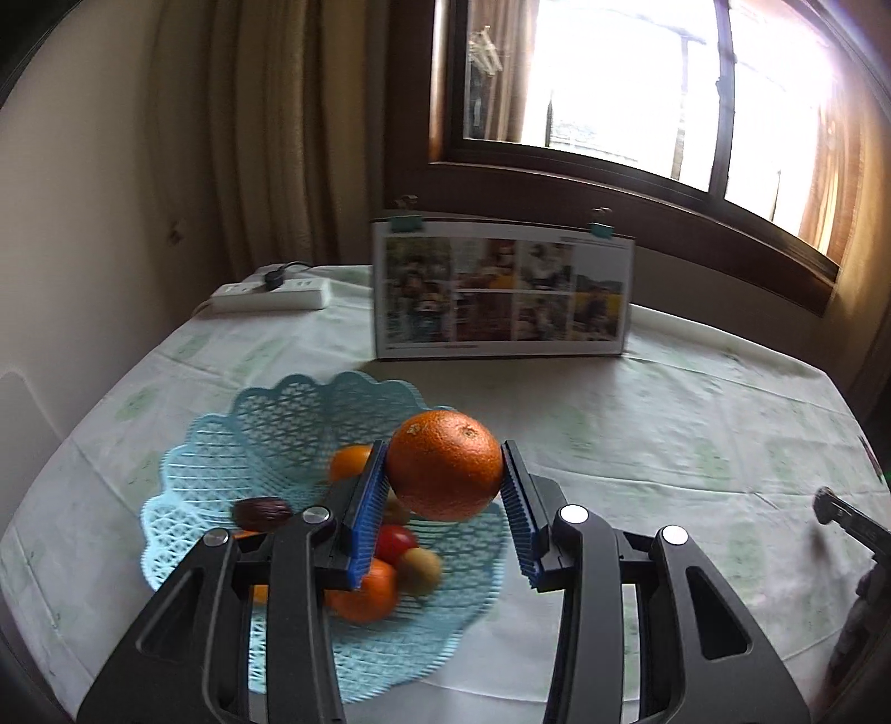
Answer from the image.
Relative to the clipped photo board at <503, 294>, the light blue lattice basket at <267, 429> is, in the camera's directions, 194mm left, 120mm down and 112mm back.
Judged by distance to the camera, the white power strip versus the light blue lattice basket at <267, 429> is farther.
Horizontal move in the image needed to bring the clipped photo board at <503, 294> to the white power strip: left.
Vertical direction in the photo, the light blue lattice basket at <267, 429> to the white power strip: up.
